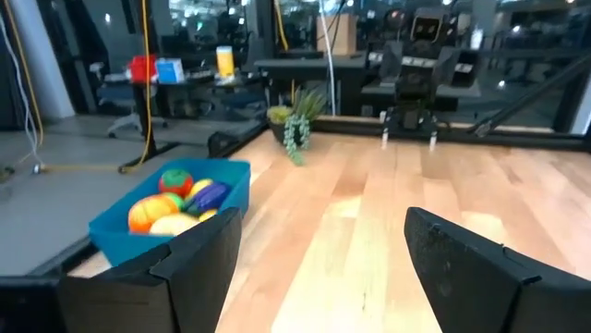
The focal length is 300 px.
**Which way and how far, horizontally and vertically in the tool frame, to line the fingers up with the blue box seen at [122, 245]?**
175 mm left; 106 mm down

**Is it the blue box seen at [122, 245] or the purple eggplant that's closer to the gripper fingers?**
blue box

